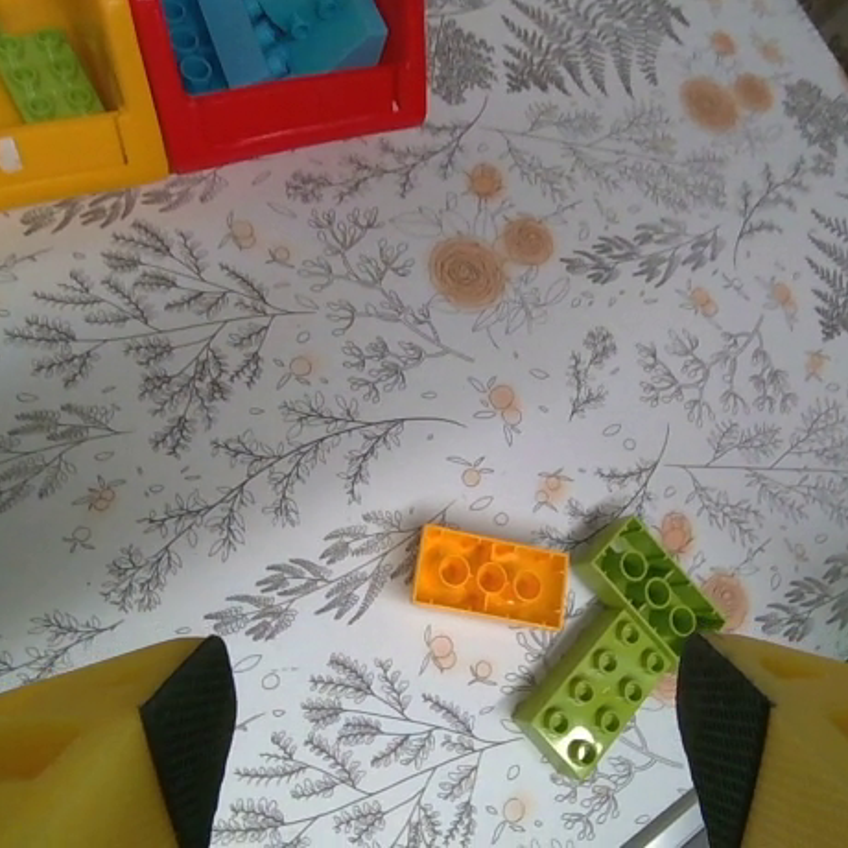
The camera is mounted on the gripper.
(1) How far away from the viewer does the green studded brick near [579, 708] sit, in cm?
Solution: 28.6 centimeters
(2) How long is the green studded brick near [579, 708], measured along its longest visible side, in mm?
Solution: 67 millimeters
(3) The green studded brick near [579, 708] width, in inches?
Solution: 1.4 inches
